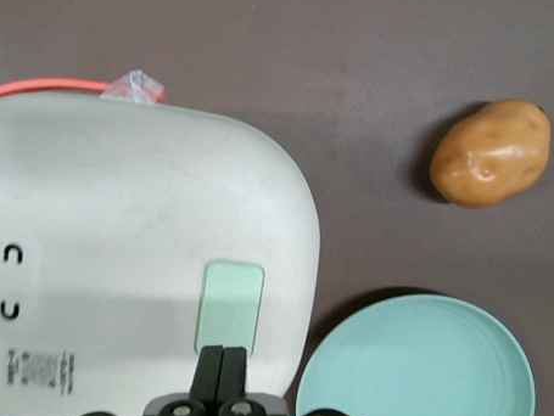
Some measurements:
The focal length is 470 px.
Estimate how far from the lens the button near (231,307) is. I need it in cm.

about 20.2 cm

Which is the far one, the surface at (74,305) or the orange potato near (490,155)?

the orange potato near (490,155)

Estimate how far from the lens the surface at (278,249) is. I need it in cm.

about 20.1 cm

Depth of the cooker lid near (107,236) from the viewer, in cm?

about 19.3 cm

